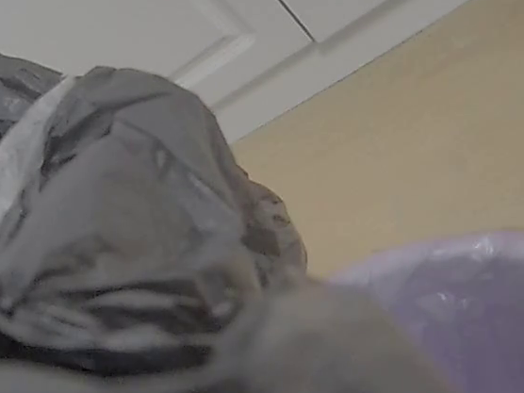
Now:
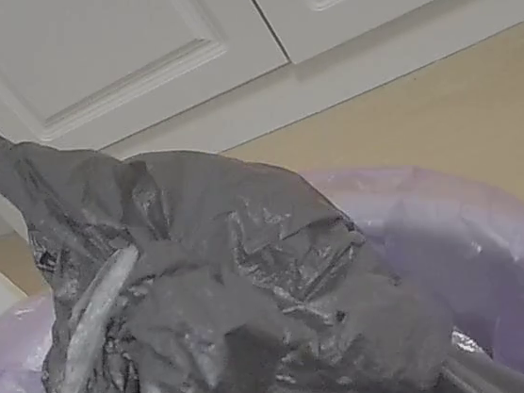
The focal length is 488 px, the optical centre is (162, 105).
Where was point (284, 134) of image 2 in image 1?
[315, 104]
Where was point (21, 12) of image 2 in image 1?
[51, 41]
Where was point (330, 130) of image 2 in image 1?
[359, 96]
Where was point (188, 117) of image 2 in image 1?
[224, 105]
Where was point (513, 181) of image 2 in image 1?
out of view
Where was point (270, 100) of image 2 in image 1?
[298, 77]
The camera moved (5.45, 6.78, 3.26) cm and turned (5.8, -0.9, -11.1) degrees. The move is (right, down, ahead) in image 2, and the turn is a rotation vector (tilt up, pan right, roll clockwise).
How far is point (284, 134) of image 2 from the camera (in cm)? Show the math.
In image 1: (315, 104)
Lens distortion: small
Without the rotation = (315, 104) rotated by (-5.8, 0.9, 11.1) degrees = (317, 184)
Parallax in y = 184 - 134 = 50 px
Pixels from centre = 184 - 105 = 79 px
Depth = (focal length · move down - pixels from centre · move ahead) / parallax = (488 · 6.78 - 79 · 3.26) / 50 = (3308.64 - 257.54) / 50 = 3051.1 / 50 = 61.0 cm
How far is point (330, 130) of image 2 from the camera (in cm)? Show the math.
In image 1: (359, 96)
Lens distortion: too large to triangulate
Estimated depth ≈ 55.2 cm
